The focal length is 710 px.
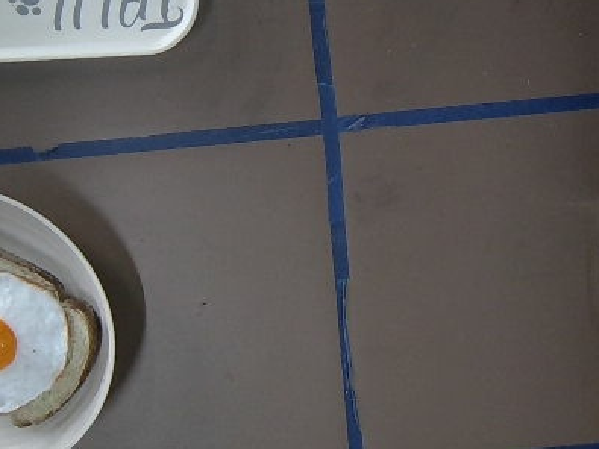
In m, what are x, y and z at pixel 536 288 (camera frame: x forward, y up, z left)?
(0.458, -0.043, -0.156)

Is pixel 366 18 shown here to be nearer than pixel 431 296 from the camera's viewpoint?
Yes

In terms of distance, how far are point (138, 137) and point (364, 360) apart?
8.14 inches

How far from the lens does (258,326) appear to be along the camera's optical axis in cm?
47.1

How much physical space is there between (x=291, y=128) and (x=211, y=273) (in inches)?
4.28

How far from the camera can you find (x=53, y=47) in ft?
1.46

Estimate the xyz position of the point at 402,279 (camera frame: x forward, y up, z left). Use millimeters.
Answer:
(461, -36, -68)

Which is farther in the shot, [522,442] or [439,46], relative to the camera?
[522,442]

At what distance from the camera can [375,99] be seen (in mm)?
442

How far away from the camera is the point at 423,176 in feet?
1.47

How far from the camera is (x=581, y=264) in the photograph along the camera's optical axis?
1.489 feet

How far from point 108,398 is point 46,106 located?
0.20 m

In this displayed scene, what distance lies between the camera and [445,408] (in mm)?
475

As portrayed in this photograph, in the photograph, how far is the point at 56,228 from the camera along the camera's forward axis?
0.44m

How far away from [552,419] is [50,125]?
383 millimetres

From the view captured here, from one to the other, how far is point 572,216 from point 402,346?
0.14 metres

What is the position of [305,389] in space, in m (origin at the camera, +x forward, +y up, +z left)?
(0.477, -0.110, -0.004)

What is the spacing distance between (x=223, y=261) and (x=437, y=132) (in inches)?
6.35

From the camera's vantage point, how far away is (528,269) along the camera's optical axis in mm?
456

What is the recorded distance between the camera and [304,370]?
0.47 metres
